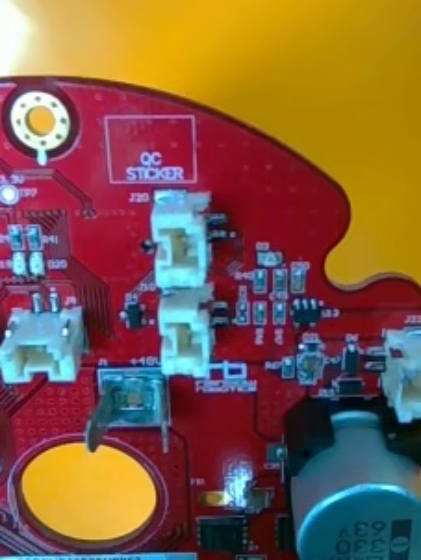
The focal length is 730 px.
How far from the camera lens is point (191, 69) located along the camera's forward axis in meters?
0.18

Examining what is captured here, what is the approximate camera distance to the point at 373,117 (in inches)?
7.27

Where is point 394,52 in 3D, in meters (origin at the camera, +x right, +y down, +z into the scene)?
(0.046, -0.056, 0.180)

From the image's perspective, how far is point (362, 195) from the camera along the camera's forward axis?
0.19m

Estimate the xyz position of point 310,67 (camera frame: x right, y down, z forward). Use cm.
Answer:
(2.5, -5.2, 18.0)

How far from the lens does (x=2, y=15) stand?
17.3 centimetres

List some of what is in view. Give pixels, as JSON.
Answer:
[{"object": "round red circuit board", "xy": [164, 351]}]

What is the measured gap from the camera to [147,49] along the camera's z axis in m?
0.18

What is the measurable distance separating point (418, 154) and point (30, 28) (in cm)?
10.1

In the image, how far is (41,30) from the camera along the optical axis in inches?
6.87

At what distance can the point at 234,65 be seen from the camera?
0.18 meters

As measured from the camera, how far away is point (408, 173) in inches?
7.47
